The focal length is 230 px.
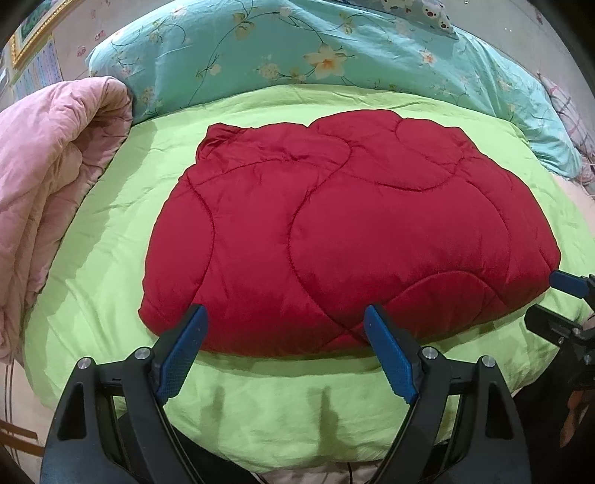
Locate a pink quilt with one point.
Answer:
(48,175)

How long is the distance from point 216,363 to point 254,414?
61mm

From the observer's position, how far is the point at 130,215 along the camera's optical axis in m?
0.334

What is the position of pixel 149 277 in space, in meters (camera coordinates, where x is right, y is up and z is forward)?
(-0.118, -0.029, 0.171)

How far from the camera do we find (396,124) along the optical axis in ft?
0.855

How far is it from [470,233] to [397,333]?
0.123m

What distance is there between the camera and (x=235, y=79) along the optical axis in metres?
0.480

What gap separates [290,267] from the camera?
0.155 meters

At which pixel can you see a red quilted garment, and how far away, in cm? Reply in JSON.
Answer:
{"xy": [346, 238], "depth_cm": 15.5}

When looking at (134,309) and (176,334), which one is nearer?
(176,334)

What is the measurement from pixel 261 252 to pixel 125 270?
0.770ft

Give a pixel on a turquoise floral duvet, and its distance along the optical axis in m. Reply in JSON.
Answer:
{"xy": [317, 48], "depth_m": 0.417}

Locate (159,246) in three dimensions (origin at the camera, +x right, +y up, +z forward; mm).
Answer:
(-115, -2, 185)

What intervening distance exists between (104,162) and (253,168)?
53.3cm

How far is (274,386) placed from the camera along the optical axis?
7.01 inches

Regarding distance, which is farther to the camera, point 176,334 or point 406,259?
point 406,259

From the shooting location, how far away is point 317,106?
1.652ft

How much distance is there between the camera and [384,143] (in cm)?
22.1

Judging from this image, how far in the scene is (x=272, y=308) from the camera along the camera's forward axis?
0.147 m

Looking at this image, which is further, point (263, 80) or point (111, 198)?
point (263, 80)

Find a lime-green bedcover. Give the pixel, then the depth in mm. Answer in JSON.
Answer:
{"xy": [111, 231], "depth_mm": 316}
